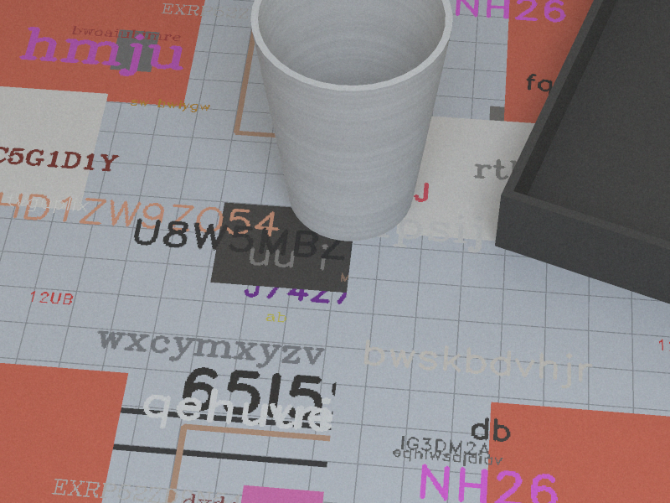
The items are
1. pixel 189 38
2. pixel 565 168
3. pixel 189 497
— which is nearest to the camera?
pixel 189 497

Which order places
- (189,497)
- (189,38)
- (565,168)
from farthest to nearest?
(189,38) → (565,168) → (189,497)

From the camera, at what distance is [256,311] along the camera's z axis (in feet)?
2.383

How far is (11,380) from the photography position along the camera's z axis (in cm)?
70.5

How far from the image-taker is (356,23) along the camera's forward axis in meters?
0.727

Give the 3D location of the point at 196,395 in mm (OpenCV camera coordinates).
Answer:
(-60, 62, 700)

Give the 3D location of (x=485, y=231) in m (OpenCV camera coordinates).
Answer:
(0.069, -0.009, 0.753)

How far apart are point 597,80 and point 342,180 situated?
0.555ft

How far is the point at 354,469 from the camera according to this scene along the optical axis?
678 millimetres

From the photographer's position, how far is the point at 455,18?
2.743 feet

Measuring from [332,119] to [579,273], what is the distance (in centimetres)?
14.6

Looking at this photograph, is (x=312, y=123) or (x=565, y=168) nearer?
(x=312, y=123)

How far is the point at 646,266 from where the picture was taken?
714 millimetres

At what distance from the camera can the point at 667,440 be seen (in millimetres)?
685

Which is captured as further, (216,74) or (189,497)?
(216,74)

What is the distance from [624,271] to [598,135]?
0.291ft

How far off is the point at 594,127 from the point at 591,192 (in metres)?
0.041

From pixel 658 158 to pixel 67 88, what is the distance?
0.291 metres

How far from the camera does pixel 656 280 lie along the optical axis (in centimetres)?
71.9

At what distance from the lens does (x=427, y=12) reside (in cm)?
69.9

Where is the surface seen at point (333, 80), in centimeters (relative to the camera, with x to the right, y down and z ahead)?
(-0.1, -7.9, 75.0)

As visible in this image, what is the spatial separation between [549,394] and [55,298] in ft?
0.734
